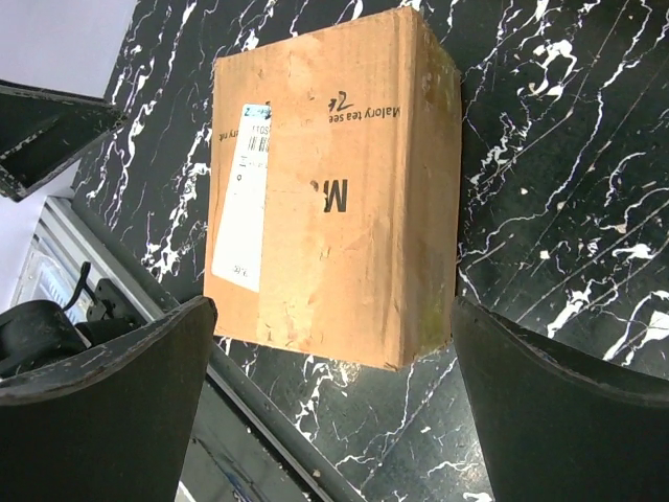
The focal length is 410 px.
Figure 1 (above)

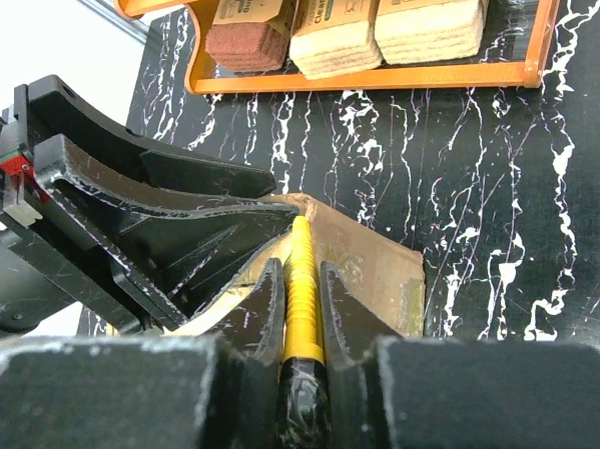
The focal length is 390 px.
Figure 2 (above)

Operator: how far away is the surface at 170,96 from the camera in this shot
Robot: About 69.9 centimetres.
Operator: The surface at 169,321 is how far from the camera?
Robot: About 18.1 centimetres.
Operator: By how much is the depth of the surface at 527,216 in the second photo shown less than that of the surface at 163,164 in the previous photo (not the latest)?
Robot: 16.3 centimetres.
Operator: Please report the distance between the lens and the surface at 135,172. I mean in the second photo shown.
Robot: About 19.2 centimetres.
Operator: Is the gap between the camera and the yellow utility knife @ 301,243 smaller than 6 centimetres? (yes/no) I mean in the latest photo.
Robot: No.
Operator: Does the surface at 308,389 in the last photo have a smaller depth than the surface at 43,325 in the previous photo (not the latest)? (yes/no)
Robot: Yes.
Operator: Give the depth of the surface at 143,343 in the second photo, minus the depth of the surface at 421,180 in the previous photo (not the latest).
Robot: -21.7 centimetres.
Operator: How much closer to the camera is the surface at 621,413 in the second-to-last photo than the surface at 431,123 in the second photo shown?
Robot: 35.3 centimetres.
